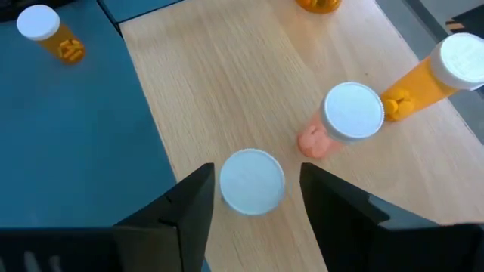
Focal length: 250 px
- From the camera's view, which side of the white-capped bottle seen at (x=251, y=180) should you push, right or left, to slide it away from the pink-bodied bottle seen at (x=352, y=113)?
- Right
- Using screen coordinates where y increases downward, is the dy needed to move a cursor from the pink-bodied bottle seen at (x=352, y=113) to the white-capped bottle seen at (x=251, y=180) positive or negative?
- Positive
- From the camera's view, which side of the pink-bodied bottle seen at (x=352, y=113) should I push, left or right, to slide it toward the white-capped bottle seen at (x=251, y=180)?
- Right
- Which of the white-capped bottle seen at (x=251, y=180) or the pink-bodied bottle seen at (x=352, y=113) sits with a smaller gap to the image's upper border?
- The pink-bodied bottle
